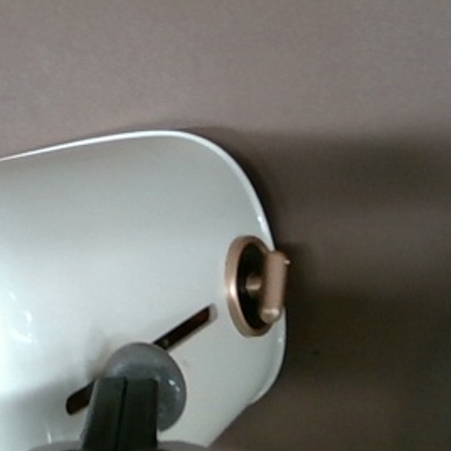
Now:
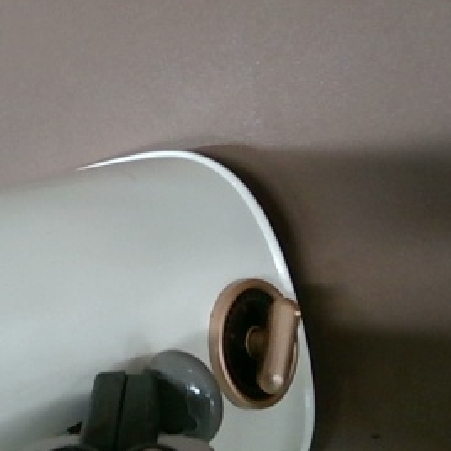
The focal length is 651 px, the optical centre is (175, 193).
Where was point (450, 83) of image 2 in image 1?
[386, 84]
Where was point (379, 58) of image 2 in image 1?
[333, 62]
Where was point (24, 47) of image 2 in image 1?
out of view
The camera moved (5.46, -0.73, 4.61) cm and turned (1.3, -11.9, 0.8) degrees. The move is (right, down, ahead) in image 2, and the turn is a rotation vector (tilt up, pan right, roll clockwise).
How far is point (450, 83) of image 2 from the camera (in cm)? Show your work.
Same point in image 1: (386, 84)
Lens distortion: small
Without the rotation = (386, 84) rotated by (-1.3, 11.9, -0.8) degrees = (546, 85)
Shift in x = 546 - 450 = 96 px
Pixels from centre = 546 - 175 = 371 px
Depth = (focal length * move right - pixels from centre * move ahead) / shift = (651 * 5.46 - 371 * 4.61) / 96 = (3554.46 - 1710.31) / 96 = 1844.15 / 96 = 19.2 cm
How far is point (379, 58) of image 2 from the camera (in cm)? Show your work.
Same point in image 1: (333, 62)
Lens distortion: small
Without the rotation = (333, 62) rotated by (-1.3, 11.9, -0.8) degrees = (483, 65)
Shift in x = 483 - 379 = 104 px
Pixels from centre = 483 - 175 = 308 px
Depth = (focal length * move right - pixels from centre * move ahead) / shift = (651 * 5.46 - 308 * 4.61) / 104 = (3554.46 - 1419.88) / 104 = 2134.58 / 104 = 20.5 cm
